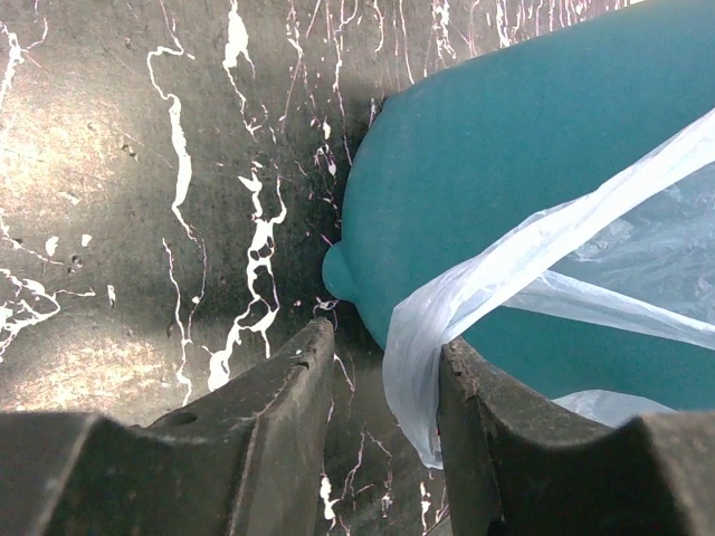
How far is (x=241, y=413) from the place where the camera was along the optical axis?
0.254 ft

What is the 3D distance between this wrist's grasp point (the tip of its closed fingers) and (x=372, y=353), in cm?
17.6

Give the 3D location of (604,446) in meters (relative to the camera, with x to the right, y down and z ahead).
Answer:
(0.020, 0.014, 0.037)

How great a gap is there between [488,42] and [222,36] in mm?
268

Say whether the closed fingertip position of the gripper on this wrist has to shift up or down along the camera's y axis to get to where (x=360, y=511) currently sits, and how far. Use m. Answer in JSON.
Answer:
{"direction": "down", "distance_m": 0.143}

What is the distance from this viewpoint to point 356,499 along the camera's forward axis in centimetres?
31.6

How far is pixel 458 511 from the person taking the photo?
0.09m

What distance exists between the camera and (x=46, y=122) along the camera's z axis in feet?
0.61

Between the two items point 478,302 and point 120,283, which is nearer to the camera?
point 478,302

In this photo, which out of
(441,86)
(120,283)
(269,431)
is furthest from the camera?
(441,86)

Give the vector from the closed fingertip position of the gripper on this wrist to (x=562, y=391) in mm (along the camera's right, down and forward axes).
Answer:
(72, 28, 31)

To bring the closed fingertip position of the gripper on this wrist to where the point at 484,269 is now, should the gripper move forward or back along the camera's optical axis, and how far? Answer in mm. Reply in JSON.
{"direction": "back", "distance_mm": 23}

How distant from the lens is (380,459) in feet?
1.08

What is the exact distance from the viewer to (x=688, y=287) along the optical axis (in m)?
0.15

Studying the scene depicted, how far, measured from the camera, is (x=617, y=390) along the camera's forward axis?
0.557 feet

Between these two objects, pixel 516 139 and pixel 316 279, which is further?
pixel 316 279

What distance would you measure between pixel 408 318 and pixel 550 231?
45 mm

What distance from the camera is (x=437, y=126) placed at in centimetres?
22.3

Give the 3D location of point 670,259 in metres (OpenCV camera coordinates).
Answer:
(0.106, -0.003, 0.156)

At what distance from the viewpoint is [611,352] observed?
0.16 meters

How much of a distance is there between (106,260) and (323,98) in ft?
0.49

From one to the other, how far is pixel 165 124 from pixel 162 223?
44mm

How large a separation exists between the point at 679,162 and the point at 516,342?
85mm

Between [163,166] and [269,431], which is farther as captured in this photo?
[163,166]

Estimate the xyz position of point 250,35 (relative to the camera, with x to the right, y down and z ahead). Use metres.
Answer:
(-0.053, -0.117, 0.245)

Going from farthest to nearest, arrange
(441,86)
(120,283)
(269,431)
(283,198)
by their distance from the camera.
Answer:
(283,198), (441,86), (120,283), (269,431)

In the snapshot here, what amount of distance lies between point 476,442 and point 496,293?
59 mm
